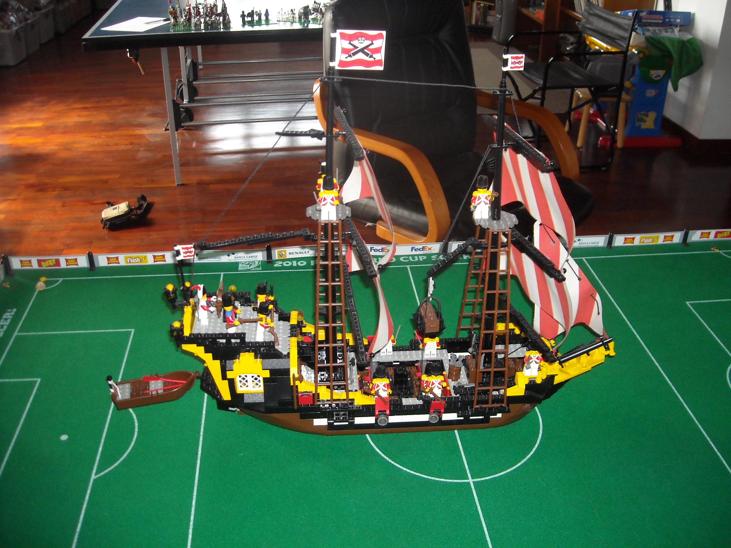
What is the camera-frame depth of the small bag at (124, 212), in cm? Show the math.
Edge pixels: (101, 215), (148, 206)
Physical size across the view ~ 19.7 cm
Size in pixels = sqrt((148 - 101)**2 + (215 - 206)**2) = 48 px
Focal length ~ 740 px
Distance from the camera = focal length * physical size / size in pixels = 740 * 19.7 / 48 = 303.7 cm
